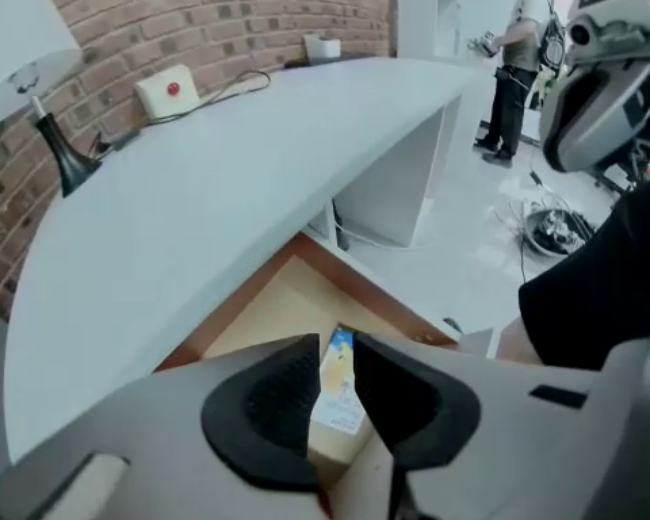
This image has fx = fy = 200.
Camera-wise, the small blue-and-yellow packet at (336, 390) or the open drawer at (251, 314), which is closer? the small blue-and-yellow packet
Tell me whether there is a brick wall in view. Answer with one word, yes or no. Yes
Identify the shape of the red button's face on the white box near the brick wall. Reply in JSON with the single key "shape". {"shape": "round"}
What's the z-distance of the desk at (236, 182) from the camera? 12.3 cm
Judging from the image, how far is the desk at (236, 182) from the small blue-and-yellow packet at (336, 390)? 28.5 cm
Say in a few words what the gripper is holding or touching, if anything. Nothing clearly held; jaws open above a packet
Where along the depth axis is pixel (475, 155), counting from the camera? 134.0 cm
